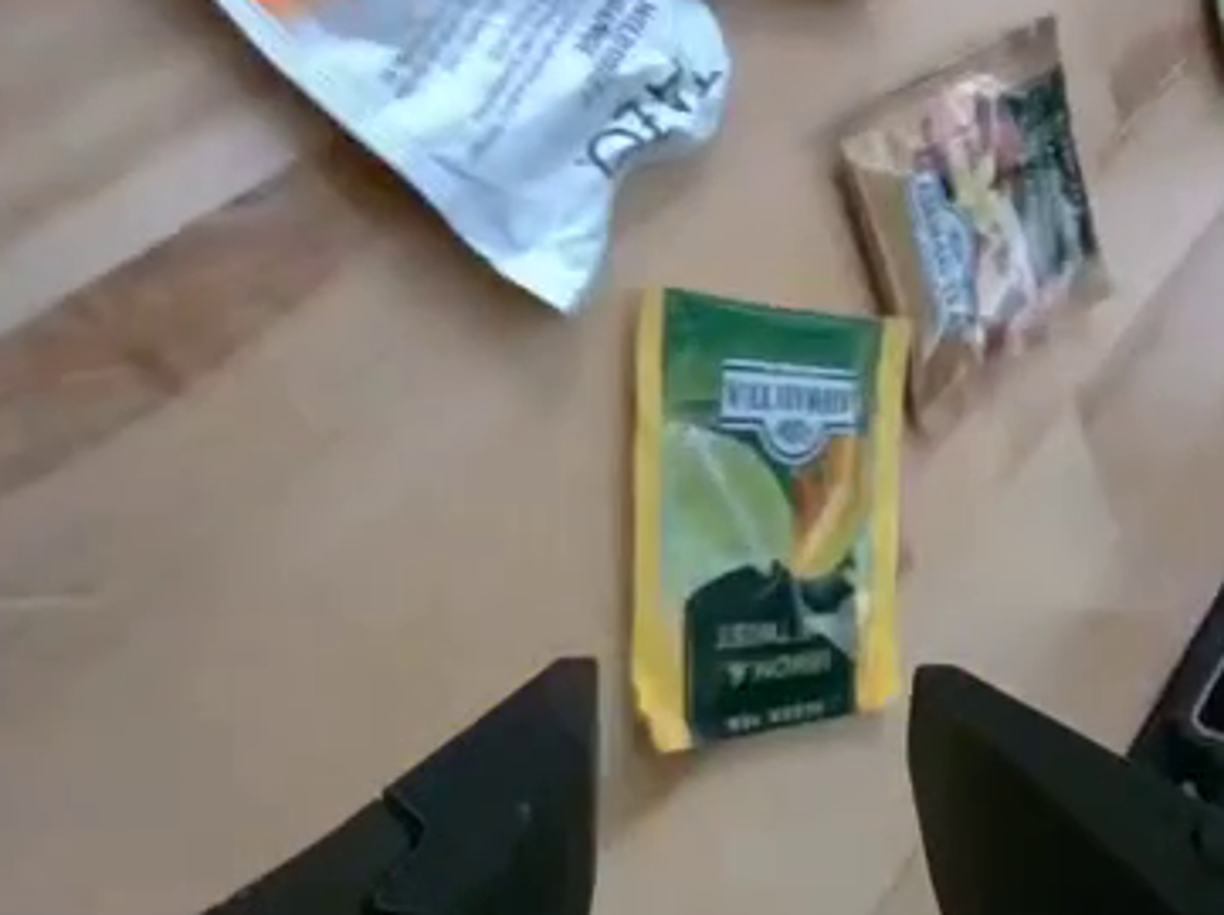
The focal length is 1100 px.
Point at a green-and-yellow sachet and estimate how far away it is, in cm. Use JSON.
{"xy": [764, 520], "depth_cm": 19.5}
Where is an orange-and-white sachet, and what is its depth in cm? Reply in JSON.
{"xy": [459, 45], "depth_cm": 14.9}
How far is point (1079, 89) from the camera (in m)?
0.26
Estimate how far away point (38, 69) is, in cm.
12.1
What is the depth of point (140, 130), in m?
0.13
